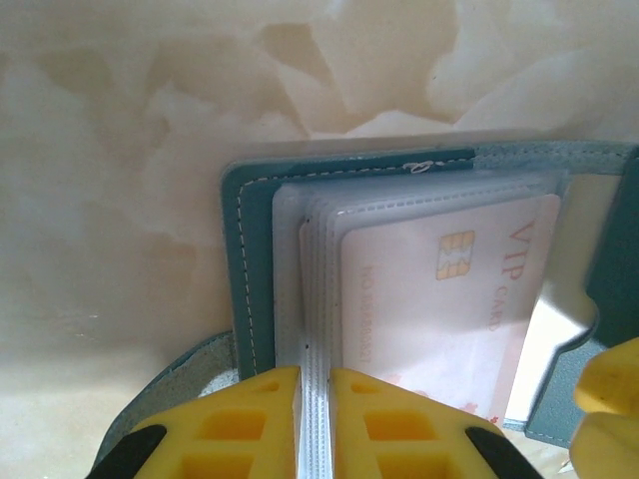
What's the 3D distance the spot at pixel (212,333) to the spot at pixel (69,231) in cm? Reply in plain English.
Roughly 3.9 centimeters in a straight line.
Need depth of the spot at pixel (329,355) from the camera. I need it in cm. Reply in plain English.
The camera is 9.1 centimeters from the spot at pixel (329,355).
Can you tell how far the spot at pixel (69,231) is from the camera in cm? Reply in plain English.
Close to 7.4 centimeters.
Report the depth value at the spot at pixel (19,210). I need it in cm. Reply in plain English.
Somewhere near 7.0 centimeters.
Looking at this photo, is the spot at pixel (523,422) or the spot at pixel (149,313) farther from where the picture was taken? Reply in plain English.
That's the spot at pixel (523,422).
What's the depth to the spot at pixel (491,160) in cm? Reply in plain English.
Roughly 9.3 centimeters.
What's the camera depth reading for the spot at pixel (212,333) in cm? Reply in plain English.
9.5 centimeters from the camera.
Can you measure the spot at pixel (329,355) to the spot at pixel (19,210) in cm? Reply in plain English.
6.9 centimeters
